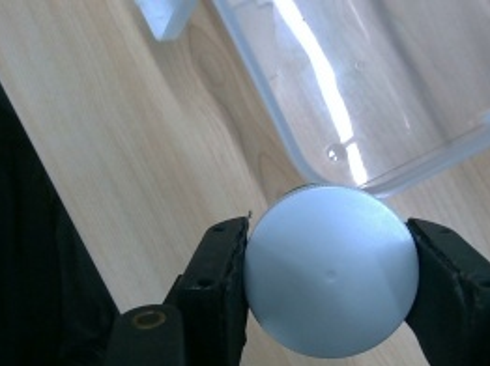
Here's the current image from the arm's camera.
narrower than 3 inches, the white round cap?
Answer:
Yes
